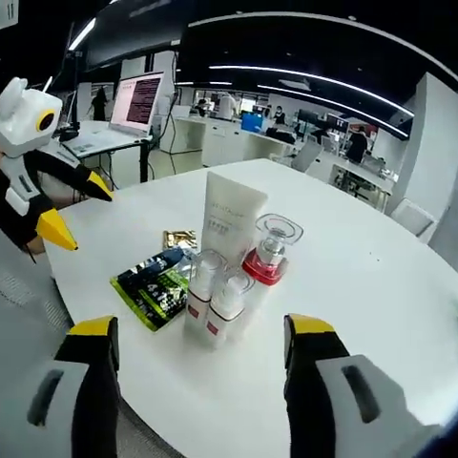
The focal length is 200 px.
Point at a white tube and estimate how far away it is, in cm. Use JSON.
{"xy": [234, 205], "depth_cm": 17.4}
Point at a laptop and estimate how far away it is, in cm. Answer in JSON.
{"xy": [138, 93], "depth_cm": 58.6}
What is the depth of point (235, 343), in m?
0.227
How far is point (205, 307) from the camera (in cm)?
19.3
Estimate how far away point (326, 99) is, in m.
3.659
